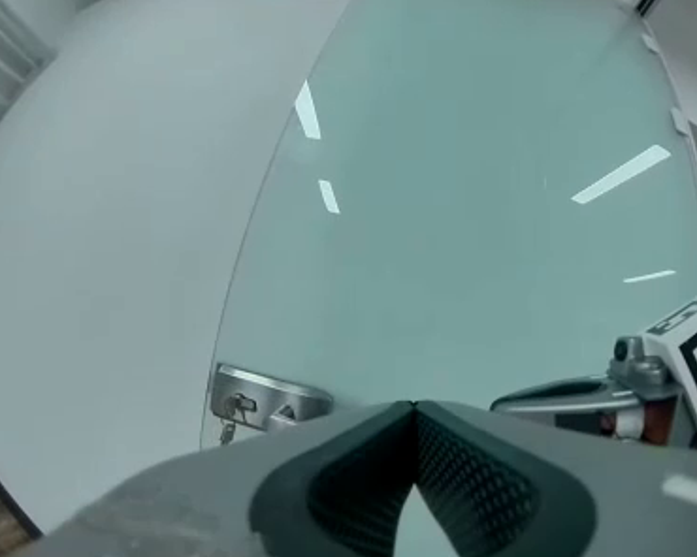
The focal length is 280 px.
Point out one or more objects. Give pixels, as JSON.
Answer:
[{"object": "glass door", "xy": [471, 183]}]

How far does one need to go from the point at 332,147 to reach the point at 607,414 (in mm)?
481

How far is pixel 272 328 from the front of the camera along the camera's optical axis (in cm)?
41.0

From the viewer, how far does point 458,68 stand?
43.1 cm

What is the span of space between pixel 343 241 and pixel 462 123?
0.29m

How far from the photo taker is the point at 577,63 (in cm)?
39.6

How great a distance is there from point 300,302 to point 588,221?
1.569 ft

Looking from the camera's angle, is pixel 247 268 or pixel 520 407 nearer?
pixel 520 407

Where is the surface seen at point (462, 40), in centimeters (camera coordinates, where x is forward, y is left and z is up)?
(44.1, -21.8, 49.5)

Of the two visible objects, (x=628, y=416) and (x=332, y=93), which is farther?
(x=332, y=93)

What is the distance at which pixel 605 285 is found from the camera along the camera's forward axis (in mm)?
342

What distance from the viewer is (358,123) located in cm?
43.9

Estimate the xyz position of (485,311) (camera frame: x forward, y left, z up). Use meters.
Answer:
(0.372, -0.191, -0.050)

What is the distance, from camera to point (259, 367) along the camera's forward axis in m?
0.41

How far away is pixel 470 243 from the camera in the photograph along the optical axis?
0.39m

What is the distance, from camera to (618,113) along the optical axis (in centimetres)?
36.9

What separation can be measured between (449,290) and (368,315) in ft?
0.39
